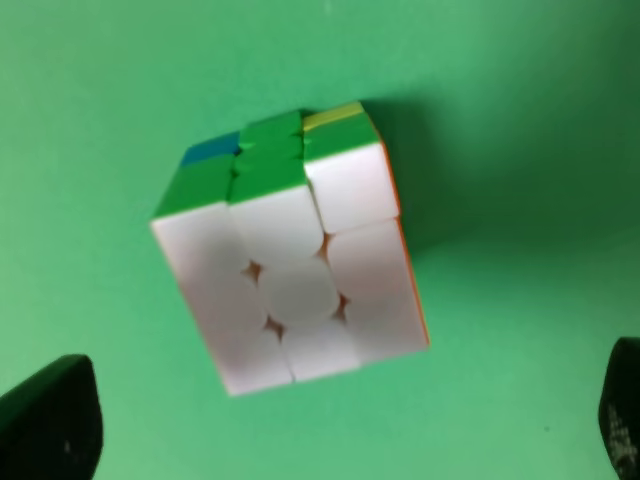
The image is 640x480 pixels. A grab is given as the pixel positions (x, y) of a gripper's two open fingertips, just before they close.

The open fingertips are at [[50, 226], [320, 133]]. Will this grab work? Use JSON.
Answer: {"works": false, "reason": "finger_hits_object"}

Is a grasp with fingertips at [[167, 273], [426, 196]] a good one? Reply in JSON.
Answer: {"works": true}

